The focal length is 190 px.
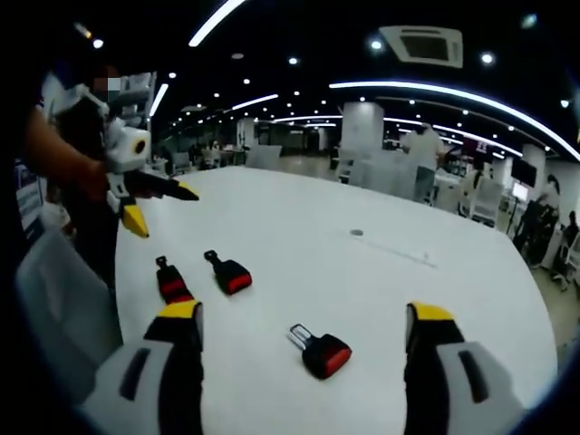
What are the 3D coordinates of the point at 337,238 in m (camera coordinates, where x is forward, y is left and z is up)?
(0.513, -0.112, -0.044)

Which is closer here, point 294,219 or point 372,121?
point 294,219

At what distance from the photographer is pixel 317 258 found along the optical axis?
0.425m

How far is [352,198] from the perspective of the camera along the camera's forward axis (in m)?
0.909

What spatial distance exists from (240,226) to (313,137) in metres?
5.975

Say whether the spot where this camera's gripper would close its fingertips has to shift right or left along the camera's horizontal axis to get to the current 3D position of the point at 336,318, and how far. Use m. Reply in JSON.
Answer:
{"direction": "right", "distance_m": 0.059}

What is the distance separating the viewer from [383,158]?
117.4cm

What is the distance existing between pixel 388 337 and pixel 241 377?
0.702 feet

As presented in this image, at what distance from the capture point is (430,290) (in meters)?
0.311

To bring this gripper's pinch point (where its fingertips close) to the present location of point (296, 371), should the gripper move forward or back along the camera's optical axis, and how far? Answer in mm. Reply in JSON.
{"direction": "forward", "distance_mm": 61}

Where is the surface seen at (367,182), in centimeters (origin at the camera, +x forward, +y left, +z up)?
(127.7, -50.5, 28.4)

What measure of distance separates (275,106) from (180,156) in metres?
3.574

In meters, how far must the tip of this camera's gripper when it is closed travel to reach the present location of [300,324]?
0.152

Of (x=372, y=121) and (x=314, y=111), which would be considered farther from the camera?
(x=314, y=111)

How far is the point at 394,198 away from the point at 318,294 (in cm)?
87.0

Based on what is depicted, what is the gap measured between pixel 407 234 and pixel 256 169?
1383 millimetres

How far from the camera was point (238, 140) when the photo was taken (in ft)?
19.627

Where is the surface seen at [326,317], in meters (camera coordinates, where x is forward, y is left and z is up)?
(0.272, -0.048, -0.149)

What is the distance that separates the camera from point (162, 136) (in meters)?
4.835

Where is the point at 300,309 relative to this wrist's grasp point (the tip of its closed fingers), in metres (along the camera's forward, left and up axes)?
(0.162, -0.003, -0.079)

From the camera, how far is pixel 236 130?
6033 millimetres

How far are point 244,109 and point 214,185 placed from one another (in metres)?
6.263

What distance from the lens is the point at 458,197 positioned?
2.014 meters

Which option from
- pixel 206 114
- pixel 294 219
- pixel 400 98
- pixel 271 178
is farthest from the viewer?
pixel 206 114

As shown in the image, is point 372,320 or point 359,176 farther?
point 359,176

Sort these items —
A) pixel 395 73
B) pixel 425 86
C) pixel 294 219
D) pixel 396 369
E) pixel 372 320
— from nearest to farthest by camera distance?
pixel 396 369
pixel 372 320
pixel 294 219
pixel 425 86
pixel 395 73

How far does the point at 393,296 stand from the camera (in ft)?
1.008
